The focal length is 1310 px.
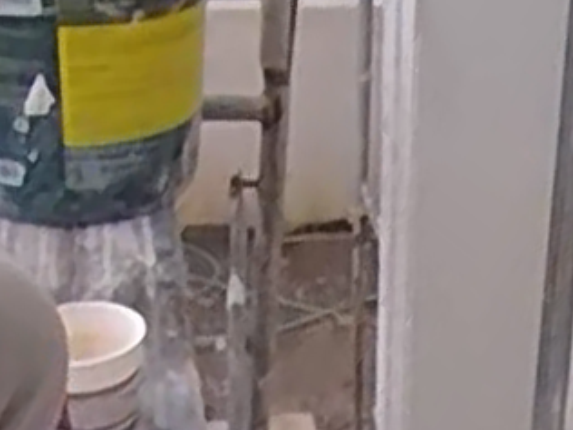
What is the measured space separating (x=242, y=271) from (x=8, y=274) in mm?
1348

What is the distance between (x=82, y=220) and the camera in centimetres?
135.8

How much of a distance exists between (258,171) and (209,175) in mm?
75

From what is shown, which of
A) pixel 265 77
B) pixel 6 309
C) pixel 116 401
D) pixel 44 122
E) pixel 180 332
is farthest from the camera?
pixel 265 77

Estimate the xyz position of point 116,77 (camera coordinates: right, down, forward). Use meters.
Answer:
(-0.163, -0.134, 1.283)

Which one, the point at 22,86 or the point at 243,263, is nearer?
the point at 22,86

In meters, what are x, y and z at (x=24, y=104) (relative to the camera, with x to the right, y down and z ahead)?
(-0.255, -0.108, 1.304)

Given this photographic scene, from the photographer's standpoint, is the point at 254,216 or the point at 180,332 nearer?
the point at 180,332

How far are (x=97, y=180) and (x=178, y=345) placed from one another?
254 millimetres

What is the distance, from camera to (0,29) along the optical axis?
1272 millimetres

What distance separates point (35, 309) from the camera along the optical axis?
647mm

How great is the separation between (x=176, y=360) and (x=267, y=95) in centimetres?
84.1

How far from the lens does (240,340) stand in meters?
1.973

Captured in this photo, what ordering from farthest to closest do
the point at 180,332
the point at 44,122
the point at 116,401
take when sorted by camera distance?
the point at 44,122 > the point at 180,332 > the point at 116,401

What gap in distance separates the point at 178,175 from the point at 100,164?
0.387 ft

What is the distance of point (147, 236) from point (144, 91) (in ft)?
0.496

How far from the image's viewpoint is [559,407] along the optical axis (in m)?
1.034

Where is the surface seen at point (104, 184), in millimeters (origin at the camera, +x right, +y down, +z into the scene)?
(-183, -32, 1346)

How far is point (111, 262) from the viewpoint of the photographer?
1.319 m

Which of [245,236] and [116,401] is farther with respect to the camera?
[245,236]

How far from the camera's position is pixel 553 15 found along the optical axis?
1.519 m

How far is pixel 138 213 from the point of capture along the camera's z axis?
4.574 feet

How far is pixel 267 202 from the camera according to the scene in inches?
79.26
